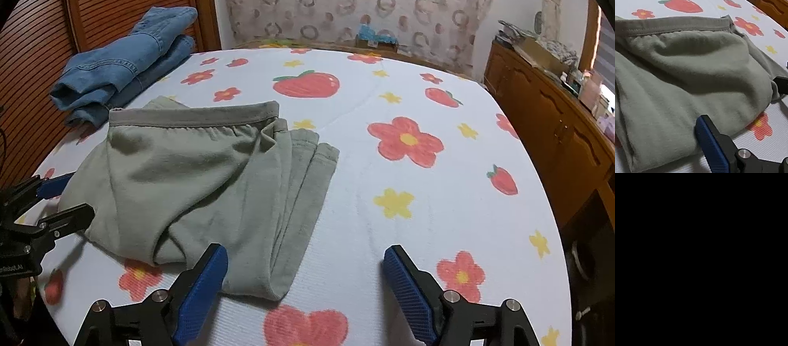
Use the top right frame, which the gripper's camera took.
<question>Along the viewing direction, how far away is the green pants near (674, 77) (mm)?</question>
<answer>128 millimeters.</answer>
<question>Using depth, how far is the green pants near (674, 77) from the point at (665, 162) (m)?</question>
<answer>0.060 meters.</answer>
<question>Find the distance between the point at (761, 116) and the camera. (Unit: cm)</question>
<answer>16.8 centimeters.</answer>
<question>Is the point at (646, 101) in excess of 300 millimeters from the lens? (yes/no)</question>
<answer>No.</answer>
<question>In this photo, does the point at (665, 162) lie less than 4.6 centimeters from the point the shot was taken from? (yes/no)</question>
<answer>No.</answer>
